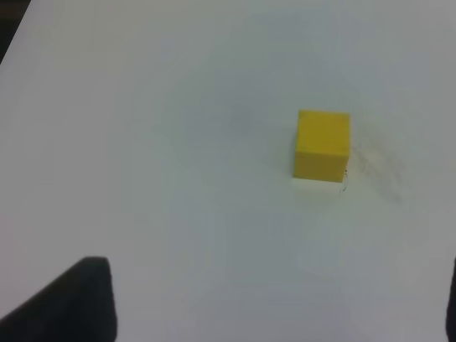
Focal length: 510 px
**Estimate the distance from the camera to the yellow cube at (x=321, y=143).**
Approximately 14.8 inches

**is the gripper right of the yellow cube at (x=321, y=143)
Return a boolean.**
False

